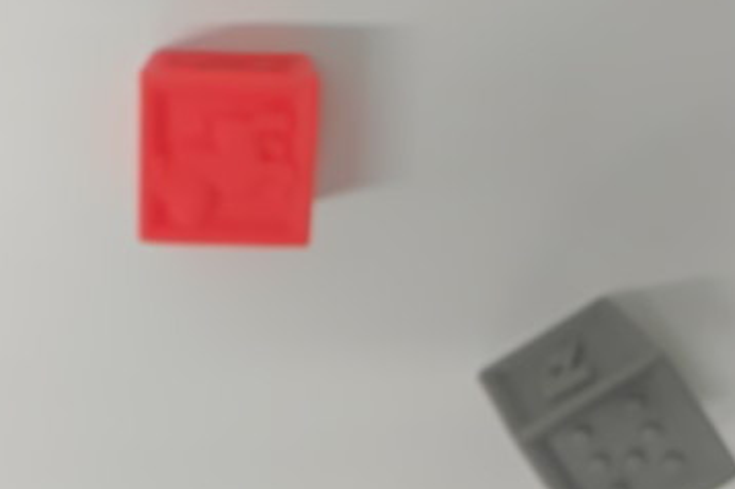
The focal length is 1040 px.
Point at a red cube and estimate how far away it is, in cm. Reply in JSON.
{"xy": [230, 120], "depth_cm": 31.5}
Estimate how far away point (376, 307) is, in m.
0.384
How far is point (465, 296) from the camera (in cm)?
38.2
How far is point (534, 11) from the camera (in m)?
0.352
